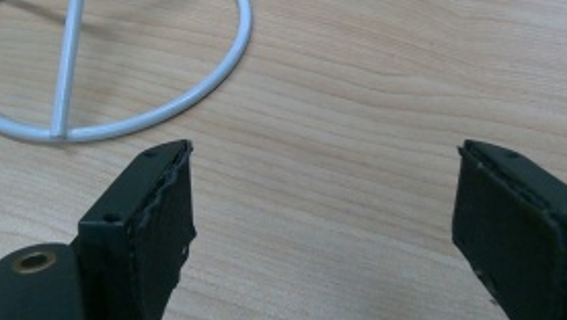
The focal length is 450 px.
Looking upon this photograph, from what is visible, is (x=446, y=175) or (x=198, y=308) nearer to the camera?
(x=198, y=308)

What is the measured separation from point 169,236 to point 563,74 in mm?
179

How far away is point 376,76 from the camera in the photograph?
0.19m

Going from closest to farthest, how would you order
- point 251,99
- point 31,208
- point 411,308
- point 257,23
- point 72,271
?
point 72,271
point 411,308
point 31,208
point 251,99
point 257,23

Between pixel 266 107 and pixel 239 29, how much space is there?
45 millimetres

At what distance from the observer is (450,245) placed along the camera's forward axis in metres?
0.14

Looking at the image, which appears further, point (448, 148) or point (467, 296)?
point (448, 148)

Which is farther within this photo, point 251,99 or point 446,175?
point 251,99

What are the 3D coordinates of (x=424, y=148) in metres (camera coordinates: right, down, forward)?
(0.052, -0.004, 0.166)

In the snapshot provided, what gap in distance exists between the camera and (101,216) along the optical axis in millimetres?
67

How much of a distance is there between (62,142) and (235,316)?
0.09 m

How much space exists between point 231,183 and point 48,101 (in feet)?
0.29

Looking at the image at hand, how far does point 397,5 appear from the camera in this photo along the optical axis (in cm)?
21.2

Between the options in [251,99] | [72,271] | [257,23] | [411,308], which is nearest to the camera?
[72,271]

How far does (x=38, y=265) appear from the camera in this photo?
0.07 meters

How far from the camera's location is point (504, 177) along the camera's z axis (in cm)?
8.5

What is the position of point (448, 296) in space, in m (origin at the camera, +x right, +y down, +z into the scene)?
(0.050, 0.041, 0.136)

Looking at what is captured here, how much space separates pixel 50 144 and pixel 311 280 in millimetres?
110

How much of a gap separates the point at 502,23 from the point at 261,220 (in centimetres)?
14.7

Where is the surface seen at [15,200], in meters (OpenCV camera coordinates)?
(-0.093, 0.014, 0.156)

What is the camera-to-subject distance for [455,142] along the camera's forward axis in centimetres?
16.7

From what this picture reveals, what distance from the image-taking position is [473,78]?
18.4 centimetres

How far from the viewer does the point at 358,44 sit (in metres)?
0.20
